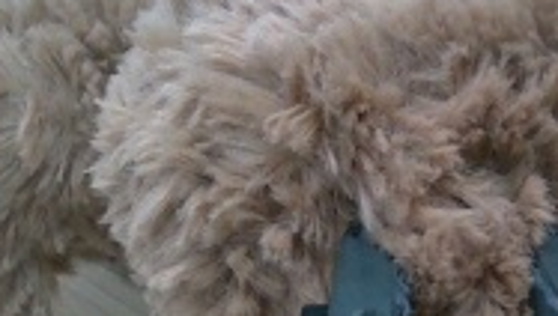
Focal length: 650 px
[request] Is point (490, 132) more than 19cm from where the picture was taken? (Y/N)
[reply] N
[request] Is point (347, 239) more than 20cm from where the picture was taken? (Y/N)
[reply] N
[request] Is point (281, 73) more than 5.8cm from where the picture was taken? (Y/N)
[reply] Y
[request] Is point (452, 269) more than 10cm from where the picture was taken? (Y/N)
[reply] N
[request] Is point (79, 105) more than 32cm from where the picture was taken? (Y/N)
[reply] N
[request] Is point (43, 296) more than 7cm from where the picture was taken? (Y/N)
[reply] Y
